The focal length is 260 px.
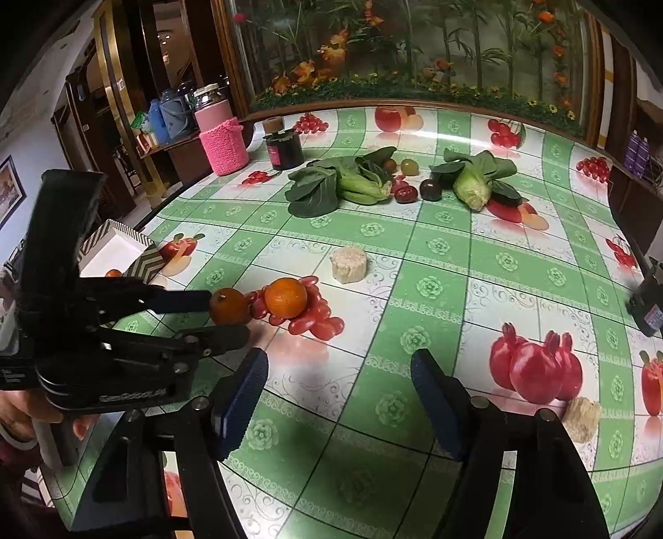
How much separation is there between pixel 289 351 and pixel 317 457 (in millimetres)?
76

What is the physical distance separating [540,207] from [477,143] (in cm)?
16.7

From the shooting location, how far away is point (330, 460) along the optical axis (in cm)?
12.1

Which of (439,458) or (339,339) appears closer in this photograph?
(439,458)

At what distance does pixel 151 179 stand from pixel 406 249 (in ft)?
7.836

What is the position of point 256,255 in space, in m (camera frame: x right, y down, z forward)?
(-0.083, -0.031, 0.248)

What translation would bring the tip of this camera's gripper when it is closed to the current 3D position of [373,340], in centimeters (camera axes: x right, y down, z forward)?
(2.3, 0.1, 4.1)

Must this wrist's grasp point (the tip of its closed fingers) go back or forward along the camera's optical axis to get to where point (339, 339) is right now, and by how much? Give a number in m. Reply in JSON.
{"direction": "forward", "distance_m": 0.045}

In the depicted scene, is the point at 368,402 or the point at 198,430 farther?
the point at 368,402

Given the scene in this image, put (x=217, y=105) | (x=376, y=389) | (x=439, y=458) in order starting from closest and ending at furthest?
(x=439, y=458) < (x=376, y=389) < (x=217, y=105)

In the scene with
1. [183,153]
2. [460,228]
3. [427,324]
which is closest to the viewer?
[427,324]

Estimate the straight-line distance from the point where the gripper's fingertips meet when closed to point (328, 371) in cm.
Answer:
3.7

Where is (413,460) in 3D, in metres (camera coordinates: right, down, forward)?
(0.042, 0.099, 0.115)

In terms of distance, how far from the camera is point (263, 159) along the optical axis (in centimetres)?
45.7

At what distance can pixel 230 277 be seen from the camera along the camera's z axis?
0.764 ft

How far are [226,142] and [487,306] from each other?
47.6 centimetres

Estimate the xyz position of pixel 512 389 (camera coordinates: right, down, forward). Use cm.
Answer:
(11.5, 6.9, 12.9)

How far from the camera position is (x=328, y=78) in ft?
3.046

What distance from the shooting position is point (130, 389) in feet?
0.251

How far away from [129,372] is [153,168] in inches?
89.16

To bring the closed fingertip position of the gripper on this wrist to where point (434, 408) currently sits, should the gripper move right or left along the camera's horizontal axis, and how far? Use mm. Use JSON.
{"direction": "right", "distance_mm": 36}

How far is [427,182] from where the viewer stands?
0.877 ft

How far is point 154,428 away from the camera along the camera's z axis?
0.199ft

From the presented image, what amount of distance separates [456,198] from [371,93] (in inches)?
40.51

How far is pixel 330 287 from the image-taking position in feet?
0.678

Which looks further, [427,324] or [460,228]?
[460,228]

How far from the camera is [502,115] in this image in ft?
2.409
